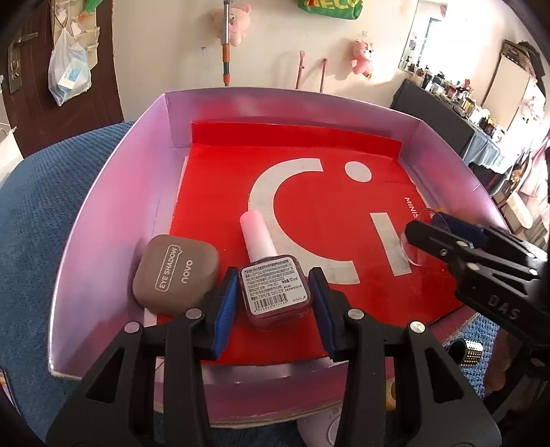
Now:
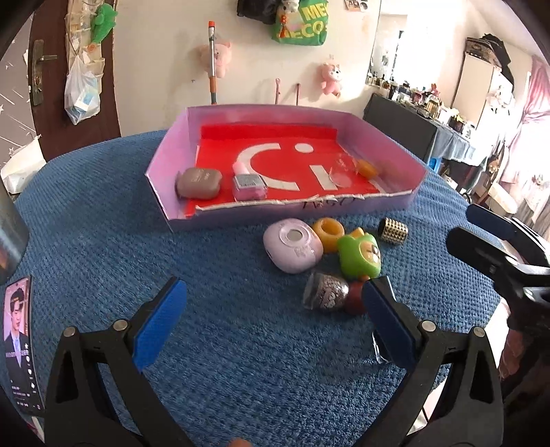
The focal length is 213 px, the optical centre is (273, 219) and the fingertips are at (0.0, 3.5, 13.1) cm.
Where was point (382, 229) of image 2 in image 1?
[461, 356]
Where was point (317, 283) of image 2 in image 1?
out of view
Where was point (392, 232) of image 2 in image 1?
[470, 359]
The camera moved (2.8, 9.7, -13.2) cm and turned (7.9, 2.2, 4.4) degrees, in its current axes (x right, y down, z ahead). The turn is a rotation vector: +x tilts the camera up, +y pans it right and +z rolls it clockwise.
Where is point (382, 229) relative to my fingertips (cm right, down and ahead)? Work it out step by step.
In image 1: (461, 356)
Lens distortion: too large to triangulate
Depth by eye ≈ 21.1 cm
Right of the camera ≈ 11.9 cm
Down from the camera ≈ 1.1 cm
From the fingertips = (right, down, depth) − fingertips = (11.9, 1.1, 21.1) − (0.0, 3.5, 13.1) = (11.9, -2.4, 8.0) cm
If I closed now, would that point be between the fingertips? no
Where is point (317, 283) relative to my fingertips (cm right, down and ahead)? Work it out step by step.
In image 1: out of view, so can't triangulate
Depth by eye ≈ 14.6 cm
Right of the camera ≈ 3.2 cm
Down from the camera ≈ 4.6 cm
From the fingertips = (right, down, depth) − fingertips = (3.2, 4.6, 14.6) − (0.0, 3.5, 13.1) = (3.2, 1.1, 1.5) cm
If I closed now, would that point be between the fingertips? maybe
